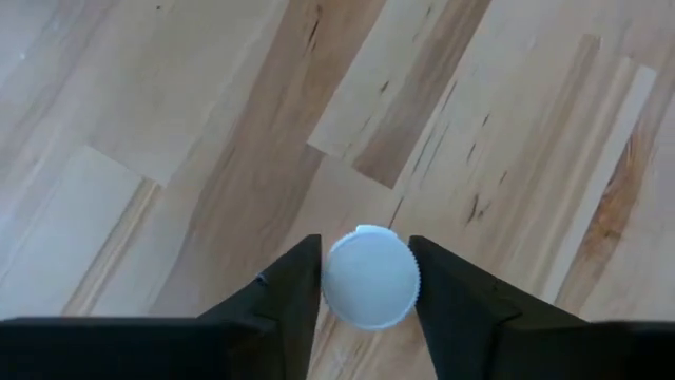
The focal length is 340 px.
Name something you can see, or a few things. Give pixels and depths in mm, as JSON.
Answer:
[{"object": "white-capped bottle", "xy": [368, 277], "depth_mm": 92}]

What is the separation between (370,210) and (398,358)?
0.07 meters

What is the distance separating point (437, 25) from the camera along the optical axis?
16.3cm

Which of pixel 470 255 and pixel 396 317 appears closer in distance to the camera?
pixel 396 317

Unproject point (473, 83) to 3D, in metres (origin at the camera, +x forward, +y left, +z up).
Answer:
(0.161, -0.063, 0.052)

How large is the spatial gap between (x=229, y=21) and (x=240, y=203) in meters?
0.09

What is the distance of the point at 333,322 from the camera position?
0.495ft

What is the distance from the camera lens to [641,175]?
0.16 m

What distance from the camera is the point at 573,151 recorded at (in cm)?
16.1

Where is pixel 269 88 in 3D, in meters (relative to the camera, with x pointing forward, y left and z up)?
(0.158, 0.032, 0.048)

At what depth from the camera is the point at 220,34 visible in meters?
0.16

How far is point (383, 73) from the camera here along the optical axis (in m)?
0.16

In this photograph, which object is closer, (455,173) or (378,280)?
(378,280)

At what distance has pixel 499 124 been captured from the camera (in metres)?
0.16

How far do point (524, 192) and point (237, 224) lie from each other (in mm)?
132

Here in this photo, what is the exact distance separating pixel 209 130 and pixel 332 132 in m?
0.06

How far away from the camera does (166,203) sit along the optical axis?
0.15 m
